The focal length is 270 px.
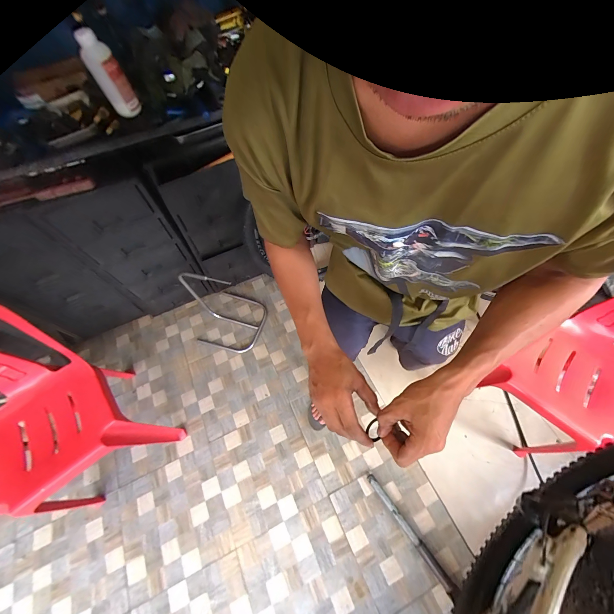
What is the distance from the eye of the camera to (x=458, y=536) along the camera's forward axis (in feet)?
3.296

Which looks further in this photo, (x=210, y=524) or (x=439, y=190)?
(x=210, y=524)

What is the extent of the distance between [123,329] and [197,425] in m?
0.707

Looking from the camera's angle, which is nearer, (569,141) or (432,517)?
(569,141)

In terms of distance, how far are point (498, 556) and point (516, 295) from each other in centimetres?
64.0

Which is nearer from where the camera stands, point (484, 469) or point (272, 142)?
point (272, 142)

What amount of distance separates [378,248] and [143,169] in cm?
101.2

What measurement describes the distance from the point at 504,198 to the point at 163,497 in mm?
1465

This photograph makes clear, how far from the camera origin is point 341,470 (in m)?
1.127

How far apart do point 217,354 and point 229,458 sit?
496 millimetres

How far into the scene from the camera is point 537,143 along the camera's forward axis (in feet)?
0.562

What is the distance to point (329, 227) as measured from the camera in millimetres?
377

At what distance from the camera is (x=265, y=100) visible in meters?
0.223

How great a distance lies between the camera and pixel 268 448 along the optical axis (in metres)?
1.173

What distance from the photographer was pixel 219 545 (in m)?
1.028

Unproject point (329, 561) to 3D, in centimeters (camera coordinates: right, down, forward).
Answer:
(8.4, 95.5, 99.6)

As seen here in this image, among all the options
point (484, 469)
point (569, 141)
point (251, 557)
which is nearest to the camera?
point (569, 141)

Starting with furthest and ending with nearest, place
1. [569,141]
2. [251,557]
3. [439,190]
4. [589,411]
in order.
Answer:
1. [251,557]
2. [589,411]
3. [439,190]
4. [569,141]

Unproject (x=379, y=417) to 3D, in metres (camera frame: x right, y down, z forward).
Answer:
(0.102, 0.155, 0.374)

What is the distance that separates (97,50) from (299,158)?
843mm

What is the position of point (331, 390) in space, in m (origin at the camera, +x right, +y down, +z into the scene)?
(0.036, 0.121, 0.384)

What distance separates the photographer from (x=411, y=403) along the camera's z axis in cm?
35.4

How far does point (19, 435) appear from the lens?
95.0 centimetres
